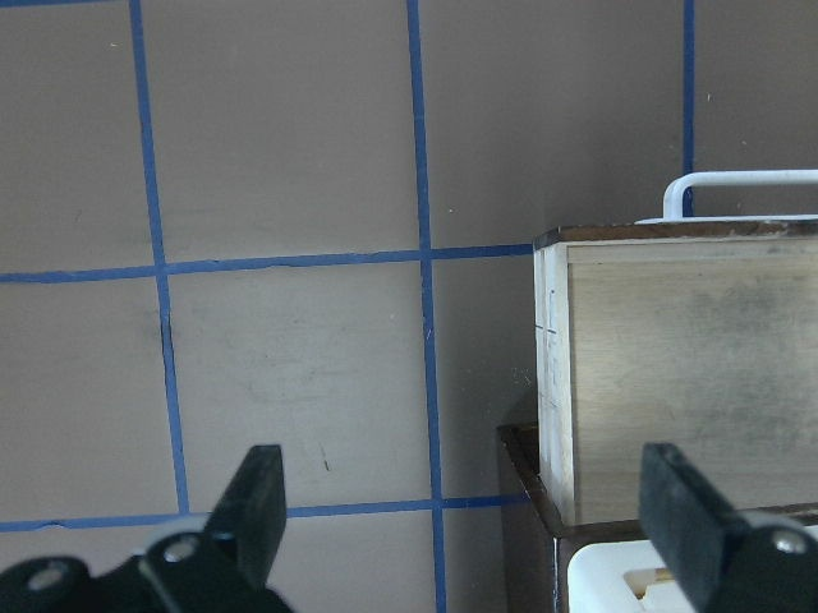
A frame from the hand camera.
gripper lateral delta to the handle:
right: 18.6 cm
tool tip to the handle along axis:
25.4 cm
Gripper-view vertical move to the handle:
up
